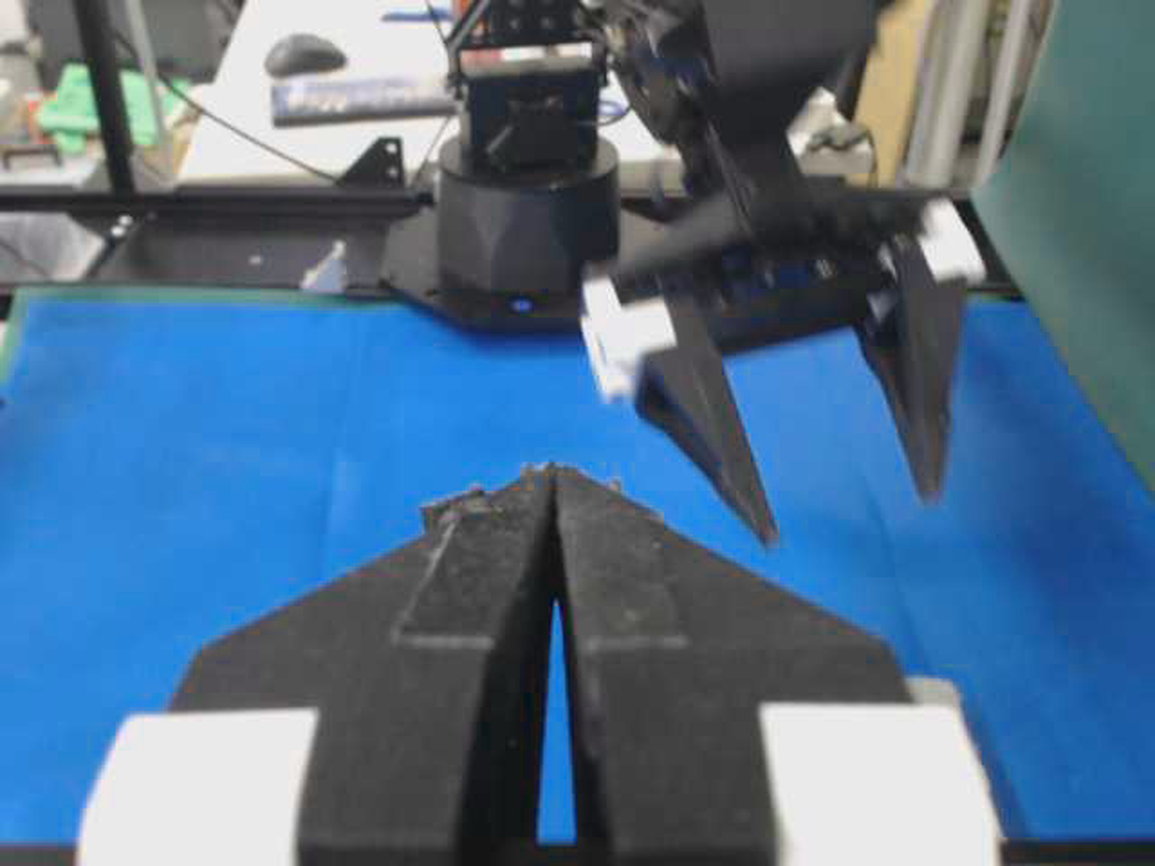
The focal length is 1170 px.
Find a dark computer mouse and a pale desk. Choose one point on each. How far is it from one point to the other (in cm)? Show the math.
Dark computer mouse: at (304, 51), depth ≈ 134.9 cm
Pale desk: at (401, 49), depth ≈ 140.2 cm
Offset in the image plane ≈ 10.6 cm
Depth offset = 140.2 - 134.9 = 5.3 cm
Distance = sqrt(offset in the image plane^2 + depth offset^2) = sqrt(10.6^2 + 5.3^2) = 11.9 cm
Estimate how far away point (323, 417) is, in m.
0.679
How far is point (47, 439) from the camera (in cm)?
65.7
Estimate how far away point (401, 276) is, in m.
0.792
